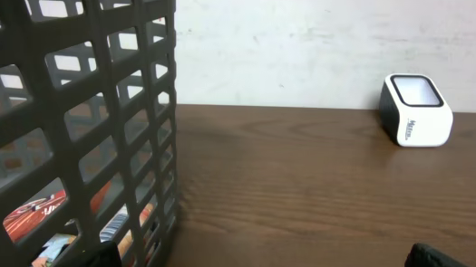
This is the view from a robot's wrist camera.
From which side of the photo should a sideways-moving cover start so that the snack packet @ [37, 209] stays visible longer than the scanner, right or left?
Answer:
right
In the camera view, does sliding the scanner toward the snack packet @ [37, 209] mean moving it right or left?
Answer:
left
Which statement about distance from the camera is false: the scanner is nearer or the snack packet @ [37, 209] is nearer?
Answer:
the scanner is nearer
